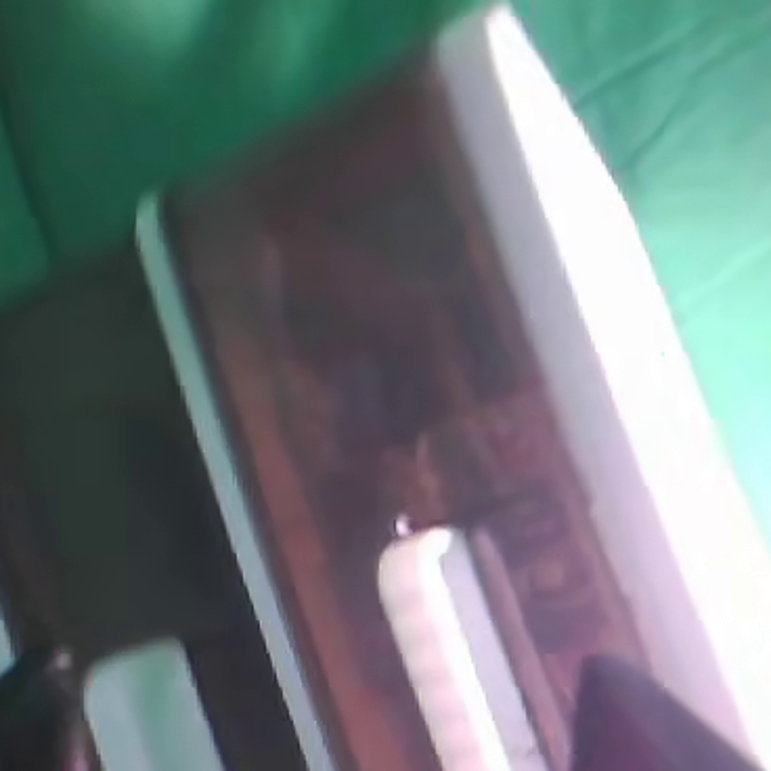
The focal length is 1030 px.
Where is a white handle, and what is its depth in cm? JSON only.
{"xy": [466, 746], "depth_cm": 21.9}
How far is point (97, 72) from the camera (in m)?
0.570
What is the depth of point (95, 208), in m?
0.566
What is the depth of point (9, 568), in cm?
29.4
